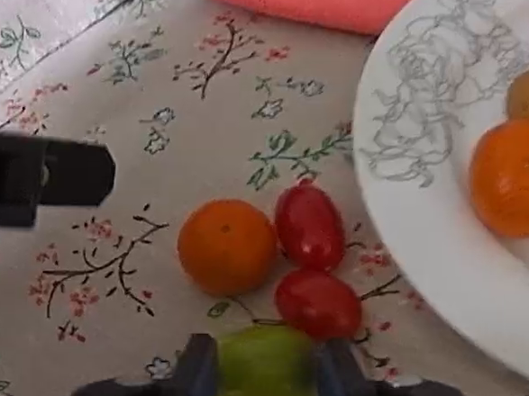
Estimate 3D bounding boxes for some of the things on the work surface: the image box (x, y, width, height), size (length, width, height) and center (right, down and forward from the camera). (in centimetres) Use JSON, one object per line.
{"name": "red cherry tomato", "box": [274, 182, 72, 89], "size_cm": [2.6, 2.0, 1.6], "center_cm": [1.5, 1.2, 21.1]}

